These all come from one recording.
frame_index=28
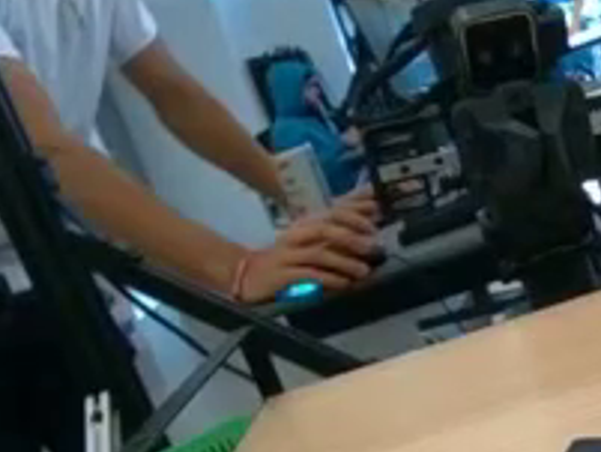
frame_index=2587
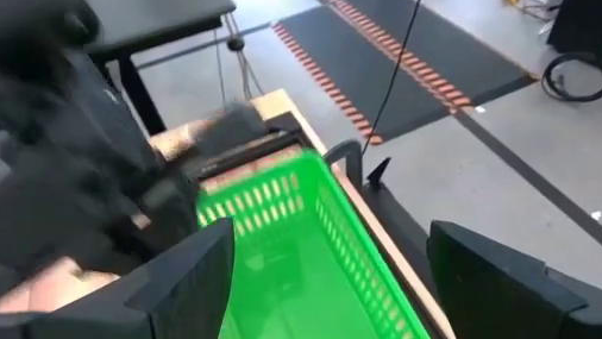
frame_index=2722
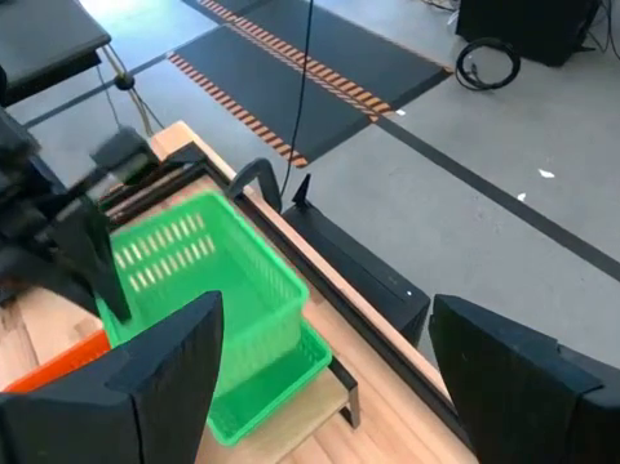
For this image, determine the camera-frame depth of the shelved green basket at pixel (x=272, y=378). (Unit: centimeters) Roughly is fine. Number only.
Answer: 39
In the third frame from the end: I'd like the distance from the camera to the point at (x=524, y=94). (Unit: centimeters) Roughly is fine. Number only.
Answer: 56
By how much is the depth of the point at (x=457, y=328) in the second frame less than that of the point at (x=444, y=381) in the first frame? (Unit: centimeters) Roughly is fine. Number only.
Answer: 28
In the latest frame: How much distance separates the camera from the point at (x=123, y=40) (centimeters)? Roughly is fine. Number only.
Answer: 288
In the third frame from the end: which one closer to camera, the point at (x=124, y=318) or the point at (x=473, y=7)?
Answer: point at (x=473, y=7)
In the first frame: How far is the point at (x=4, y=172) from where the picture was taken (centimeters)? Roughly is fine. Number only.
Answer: 76
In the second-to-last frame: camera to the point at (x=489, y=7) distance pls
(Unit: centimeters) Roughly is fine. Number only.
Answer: 268
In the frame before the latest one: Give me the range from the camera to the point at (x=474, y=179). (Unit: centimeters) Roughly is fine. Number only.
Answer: 169
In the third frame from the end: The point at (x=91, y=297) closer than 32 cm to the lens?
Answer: Nope.
